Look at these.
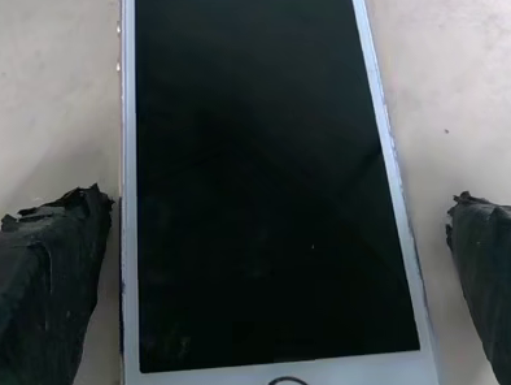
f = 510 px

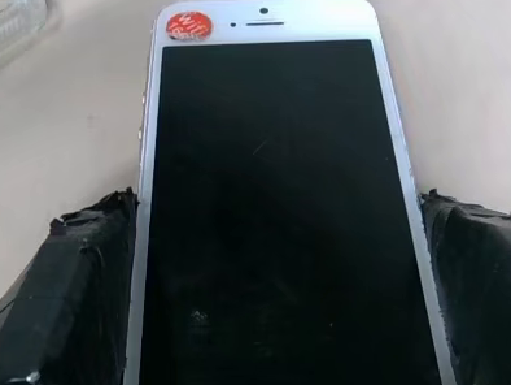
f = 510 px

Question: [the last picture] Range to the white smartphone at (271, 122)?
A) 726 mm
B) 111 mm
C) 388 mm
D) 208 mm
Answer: B

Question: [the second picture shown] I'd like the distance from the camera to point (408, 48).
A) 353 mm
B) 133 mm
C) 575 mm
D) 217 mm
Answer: B

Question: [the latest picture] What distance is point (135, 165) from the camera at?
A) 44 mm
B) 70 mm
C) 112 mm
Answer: C

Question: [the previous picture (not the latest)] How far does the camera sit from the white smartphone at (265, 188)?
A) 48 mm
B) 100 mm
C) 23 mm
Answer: B

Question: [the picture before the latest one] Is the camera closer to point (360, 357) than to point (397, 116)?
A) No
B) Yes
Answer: B

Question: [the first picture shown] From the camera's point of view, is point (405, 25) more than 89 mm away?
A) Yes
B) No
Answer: A

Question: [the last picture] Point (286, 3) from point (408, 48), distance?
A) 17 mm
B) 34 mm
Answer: B

